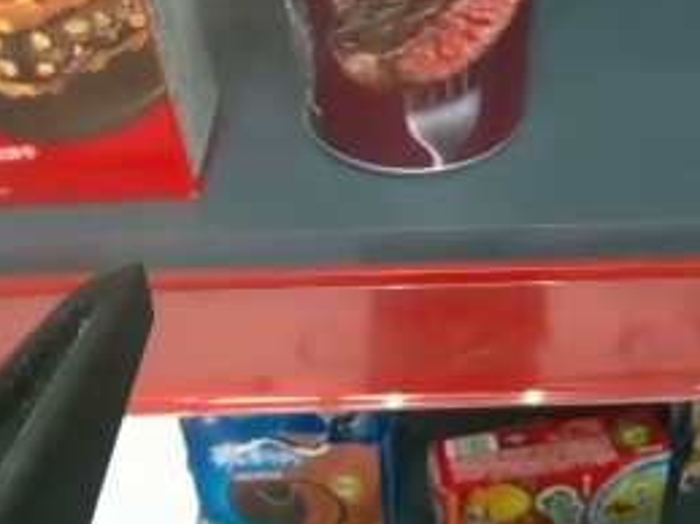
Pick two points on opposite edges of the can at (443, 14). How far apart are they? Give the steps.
True size ~ 5.9 cm
Edges: (290, 14), (528, 14)
Size in the image = 528 - 290 = 238 px
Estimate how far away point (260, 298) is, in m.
0.226
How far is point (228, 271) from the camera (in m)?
0.227
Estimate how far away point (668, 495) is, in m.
0.603
